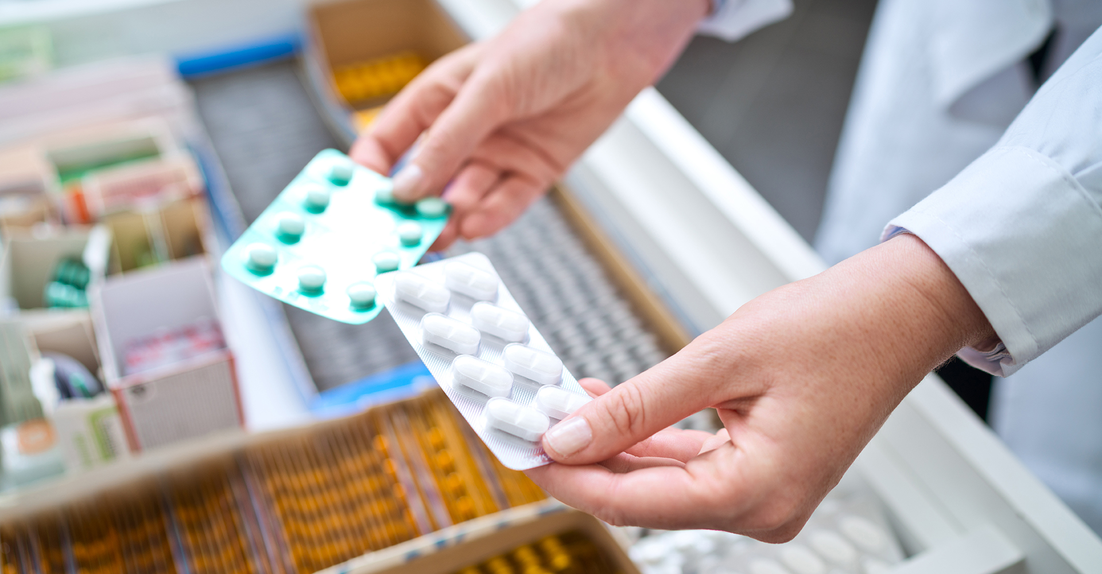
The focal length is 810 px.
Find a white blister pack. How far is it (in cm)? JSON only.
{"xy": [482, 354], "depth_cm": 27.3}
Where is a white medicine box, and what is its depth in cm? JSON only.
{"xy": [166, 354], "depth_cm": 39.9}
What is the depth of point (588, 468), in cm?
24.2
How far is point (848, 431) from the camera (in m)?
0.233
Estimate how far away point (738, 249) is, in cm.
39.0
